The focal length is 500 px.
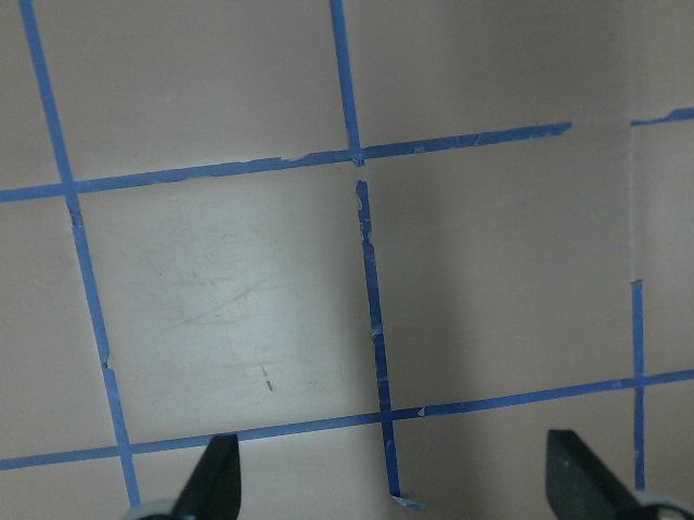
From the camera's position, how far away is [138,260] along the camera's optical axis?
1.579 feet

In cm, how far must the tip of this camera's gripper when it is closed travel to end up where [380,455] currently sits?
37.3

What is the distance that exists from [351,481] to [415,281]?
0.216 m

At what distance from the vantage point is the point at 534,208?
47.1 centimetres

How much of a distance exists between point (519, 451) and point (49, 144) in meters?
0.542

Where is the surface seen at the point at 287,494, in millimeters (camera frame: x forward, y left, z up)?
(514, 63, -238)

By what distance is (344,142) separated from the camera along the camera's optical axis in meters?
0.464

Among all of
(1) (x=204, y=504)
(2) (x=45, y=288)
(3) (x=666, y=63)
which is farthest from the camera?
(2) (x=45, y=288)

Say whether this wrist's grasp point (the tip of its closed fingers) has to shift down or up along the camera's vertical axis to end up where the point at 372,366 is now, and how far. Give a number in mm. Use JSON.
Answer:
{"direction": "down", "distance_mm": 45}

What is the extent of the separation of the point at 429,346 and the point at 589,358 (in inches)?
6.13

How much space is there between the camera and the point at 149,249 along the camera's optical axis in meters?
0.480

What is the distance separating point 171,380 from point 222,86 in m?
0.287

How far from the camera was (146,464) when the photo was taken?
51.0 cm

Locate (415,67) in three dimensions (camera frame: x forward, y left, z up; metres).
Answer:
(0.454, -0.059, 0.176)

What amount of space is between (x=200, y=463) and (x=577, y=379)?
453 millimetres

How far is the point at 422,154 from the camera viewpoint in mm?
465

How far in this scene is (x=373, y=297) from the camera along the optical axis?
484 millimetres

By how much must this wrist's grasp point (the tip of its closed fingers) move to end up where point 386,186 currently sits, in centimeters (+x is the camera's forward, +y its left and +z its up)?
(30.9, -2.2, 12.8)

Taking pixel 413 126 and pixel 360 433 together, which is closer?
pixel 413 126

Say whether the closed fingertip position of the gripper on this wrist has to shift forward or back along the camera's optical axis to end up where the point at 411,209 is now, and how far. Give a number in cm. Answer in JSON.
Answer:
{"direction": "forward", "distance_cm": 31.2}

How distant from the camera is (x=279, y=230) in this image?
476 mm

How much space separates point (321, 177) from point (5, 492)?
0.461m

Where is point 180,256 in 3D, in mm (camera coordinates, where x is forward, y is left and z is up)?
(481, 162, 6)

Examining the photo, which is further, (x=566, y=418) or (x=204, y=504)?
(x=566, y=418)

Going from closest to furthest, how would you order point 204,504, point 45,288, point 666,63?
1. point 204,504
2. point 666,63
3. point 45,288

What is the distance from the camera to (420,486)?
510 mm
